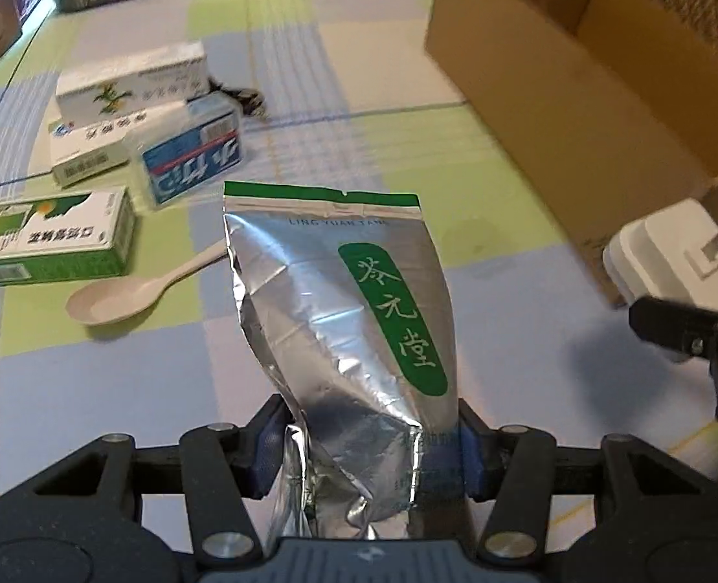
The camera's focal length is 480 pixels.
Operator: What's the distance from my viewpoint to the point at (713, 548) in centimetres? Answer in a sentence.
Robot: The distance between the lens and the point at (713, 548) is 4.8 cm.
Operator: What depth would a depth sensor at the camera report for the point at (381, 167) in centimetres? Answer in a sentence.
Robot: From the viewpoint of this photo, the point at (381, 167) is 37.0 cm away.
Operator: Please estimate how far the point at (713, 548) lies from the point at (715, 314). Answer in centimetres. Answer in a sentence.
Robot: From the point at (713, 548) to the point at (715, 314) it is 12.0 cm.
Operator: How far do you reckon the point at (105, 102) is from the point at (105, 293) in centimetres? Answer in a sentence.
Robot: A string stretched from the point at (105, 102) to the point at (105, 293) would measure 16.3 cm.
Operator: What depth would a depth sensor at the camera report for the point at (105, 293) in centimetres? Answer in a sentence.
Robot: The estimated depth of the point at (105, 293) from the camera is 28.0 cm.
Operator: How far do you reckon the point at (176, 354) is from the point at (381, 167) in centimetres? Answer in a sentence.
Robot: The estimated distance from the point at (381, 167) to the point at (176, 354) is 20.9 cm.
Operator: Compared with the point at (176, 354), is the point at (105, 102) closer to the camera? Answer yes or no.
Robot: No.
